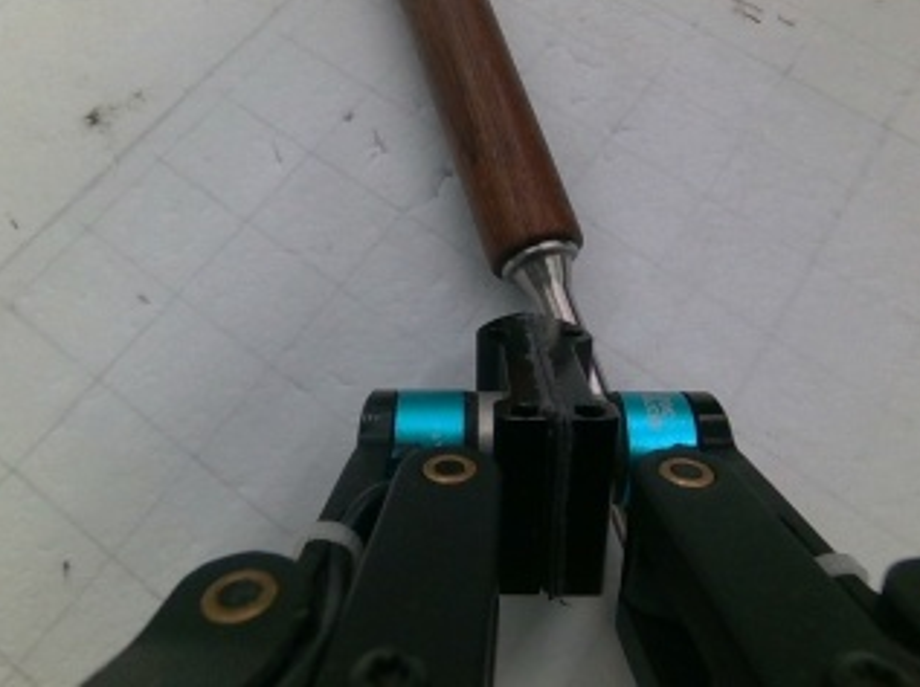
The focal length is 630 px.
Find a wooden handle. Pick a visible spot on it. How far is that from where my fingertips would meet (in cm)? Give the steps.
Where the fingertips would meet: at (521, 380), depth ≈ 11.4 cm
Wooden handle: at (506, 172), depth ≈ 10.6 cm
Ahead = object depth - fingertip depth = 10.6 - 11.4 = -0.8 cm
Right of the fingertips ≈ -0.3 cm
Down from the fingertips ≈ -3.6 cm
Straight-line distance = √(ahead² + right² + down²) = √((-0.8)² + (-0.3)² + (-3.6)²) = 3.7 cm
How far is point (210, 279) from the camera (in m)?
0.118
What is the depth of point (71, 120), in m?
0.129
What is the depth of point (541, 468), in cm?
7.2
